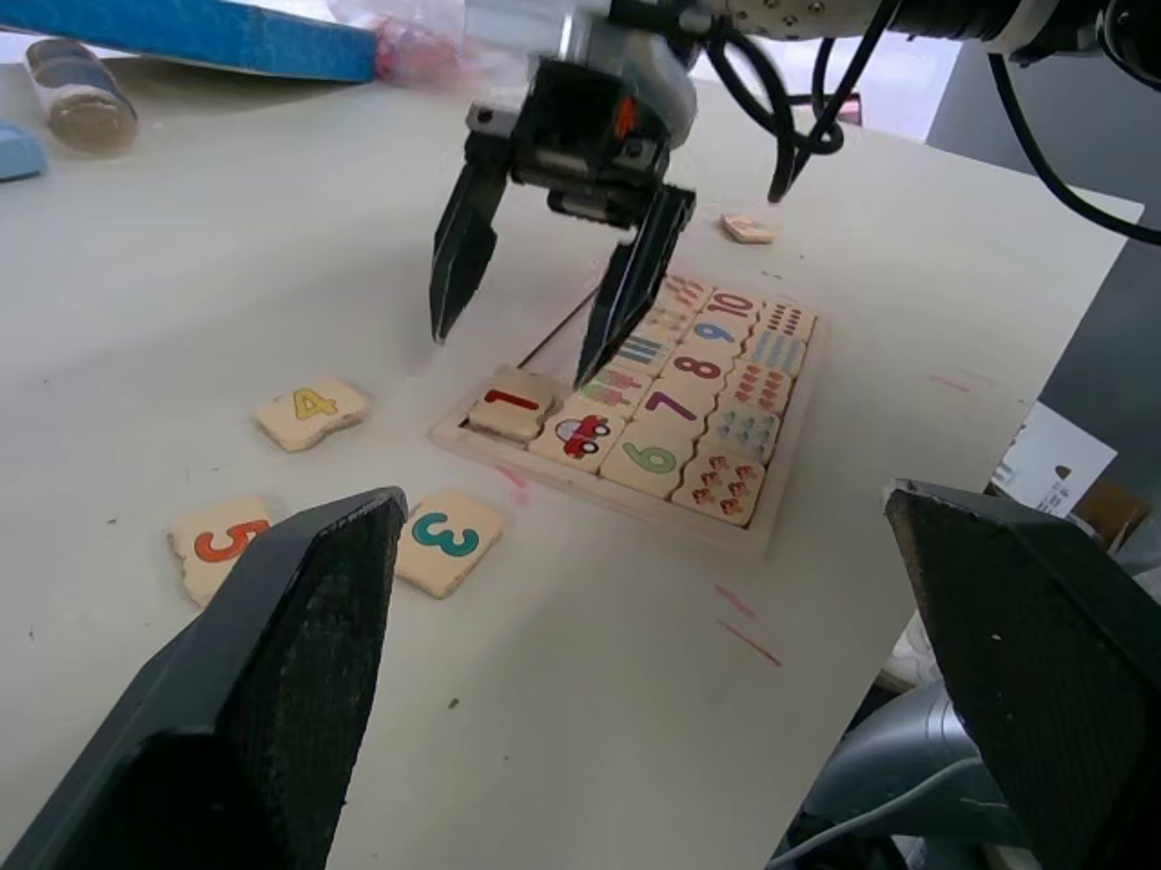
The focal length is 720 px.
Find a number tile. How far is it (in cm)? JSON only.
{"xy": [300, 417], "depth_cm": 26.2}
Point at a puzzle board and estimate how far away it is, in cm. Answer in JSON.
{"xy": [731, 357], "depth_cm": 33.3}
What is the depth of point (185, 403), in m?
0.263
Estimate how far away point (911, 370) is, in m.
0.354
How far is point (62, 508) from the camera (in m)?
0.215
